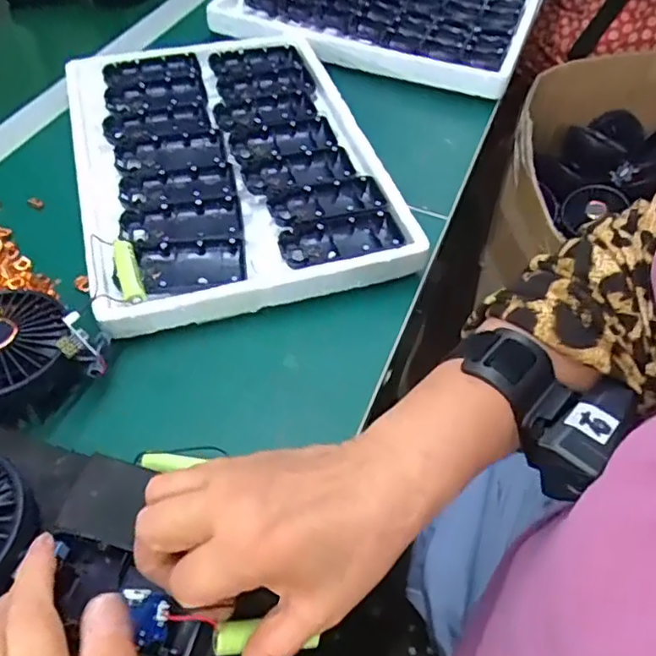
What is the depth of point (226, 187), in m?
0.506
